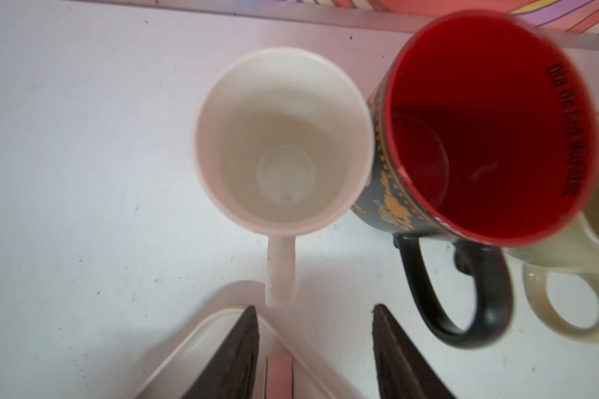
Q1. left or right: which way does the mug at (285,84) go to reach the handle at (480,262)?
A1. Right.

Q2. Avoiding the mug: gripper up or down in frame?
A2. Down.

Q3. Direction in the image for moving the handle to the mug? Answer up or down.
A3. Up.

